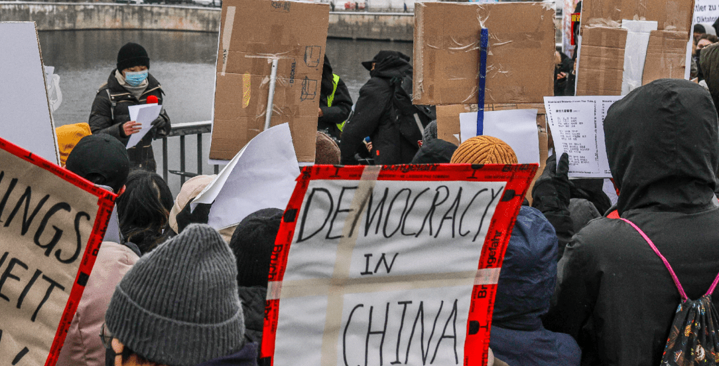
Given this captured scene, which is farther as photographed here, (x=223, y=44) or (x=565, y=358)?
(x=223, y=44)

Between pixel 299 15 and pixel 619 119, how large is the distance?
229cm

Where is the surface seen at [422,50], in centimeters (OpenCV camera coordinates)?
(28, -59, 484)

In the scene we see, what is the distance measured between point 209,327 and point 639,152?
4.22ft

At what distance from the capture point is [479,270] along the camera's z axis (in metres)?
2.40

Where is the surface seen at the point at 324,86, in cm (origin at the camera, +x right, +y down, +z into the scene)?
(-22, -59, 666)

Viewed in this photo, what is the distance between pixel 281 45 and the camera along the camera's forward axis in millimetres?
4711

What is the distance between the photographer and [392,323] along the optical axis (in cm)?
229

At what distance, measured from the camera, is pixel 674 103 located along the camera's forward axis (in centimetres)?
262

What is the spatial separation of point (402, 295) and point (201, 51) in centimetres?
5380

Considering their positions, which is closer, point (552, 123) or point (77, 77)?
point (552, 123)

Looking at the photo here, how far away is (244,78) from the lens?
464 centimetres

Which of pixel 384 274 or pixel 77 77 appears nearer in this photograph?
pixel 384 274

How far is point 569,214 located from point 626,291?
86 centimetres

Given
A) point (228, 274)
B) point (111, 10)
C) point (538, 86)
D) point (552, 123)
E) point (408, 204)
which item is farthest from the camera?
point (111, 10)

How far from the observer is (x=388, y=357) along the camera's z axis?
2285mm

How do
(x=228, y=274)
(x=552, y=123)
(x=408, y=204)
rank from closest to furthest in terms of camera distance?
(x=228, y=274)
(x=408, y=204)
(x=552, y=123)

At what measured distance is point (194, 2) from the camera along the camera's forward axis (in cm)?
7774

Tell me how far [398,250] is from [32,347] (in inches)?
30.0

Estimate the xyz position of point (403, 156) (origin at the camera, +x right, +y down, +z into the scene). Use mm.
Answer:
(234, -144, 5900)

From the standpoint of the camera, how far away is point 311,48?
4.80 m

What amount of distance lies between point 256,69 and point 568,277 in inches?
91.4

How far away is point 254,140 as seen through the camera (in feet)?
10.5
